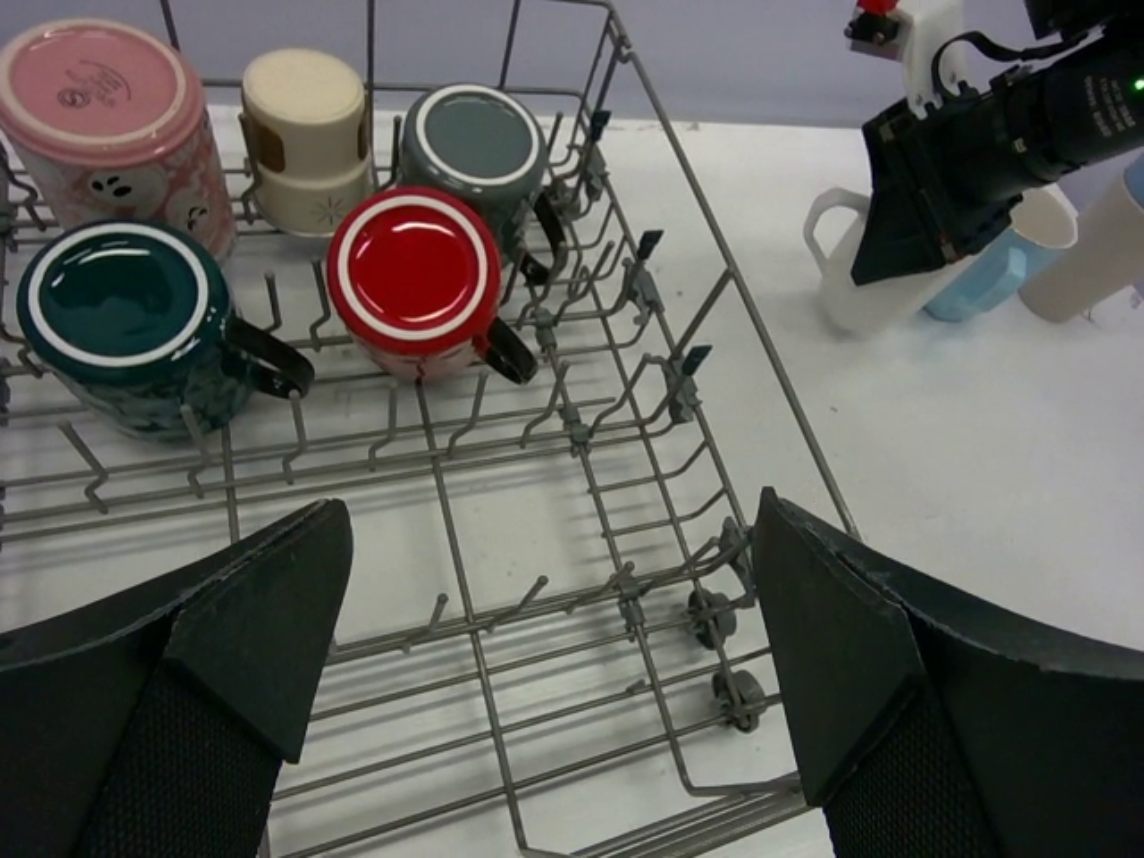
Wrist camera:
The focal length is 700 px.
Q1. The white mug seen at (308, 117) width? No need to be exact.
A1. 0.07 meters

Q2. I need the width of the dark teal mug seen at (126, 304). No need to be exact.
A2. 0.11 meters

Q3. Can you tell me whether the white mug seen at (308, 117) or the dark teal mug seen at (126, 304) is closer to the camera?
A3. the dark teal mug

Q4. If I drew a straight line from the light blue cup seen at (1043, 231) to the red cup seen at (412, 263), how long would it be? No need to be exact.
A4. 0.51 meters

